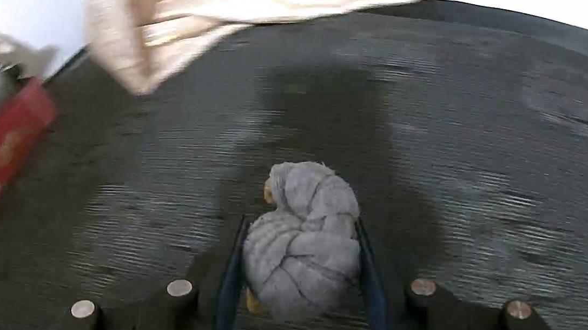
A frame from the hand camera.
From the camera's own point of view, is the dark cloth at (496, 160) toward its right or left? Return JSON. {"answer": "right"}
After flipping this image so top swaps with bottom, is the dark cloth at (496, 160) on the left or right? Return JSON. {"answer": "right"}
